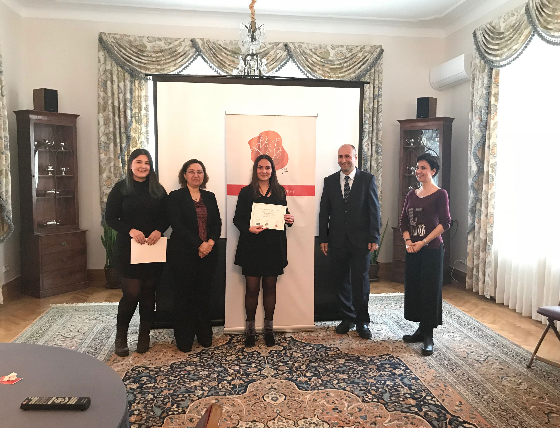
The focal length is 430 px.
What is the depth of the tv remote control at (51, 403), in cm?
116.0
